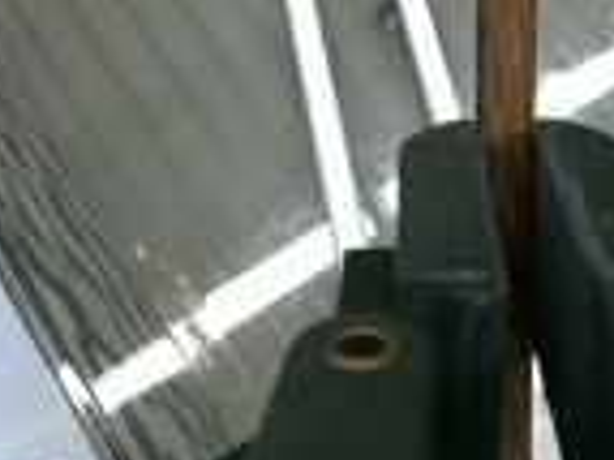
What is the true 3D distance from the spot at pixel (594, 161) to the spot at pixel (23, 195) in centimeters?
roughly 9.0 cm

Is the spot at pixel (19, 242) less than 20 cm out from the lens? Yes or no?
yes

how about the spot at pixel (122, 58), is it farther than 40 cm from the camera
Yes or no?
no

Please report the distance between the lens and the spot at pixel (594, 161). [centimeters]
About 9.0 cm.

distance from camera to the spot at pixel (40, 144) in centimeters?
Somewhere near 19.1 cm.

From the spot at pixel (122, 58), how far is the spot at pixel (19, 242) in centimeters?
I'd say 8.5 cm.

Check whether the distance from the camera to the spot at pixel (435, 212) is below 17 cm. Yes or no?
yes

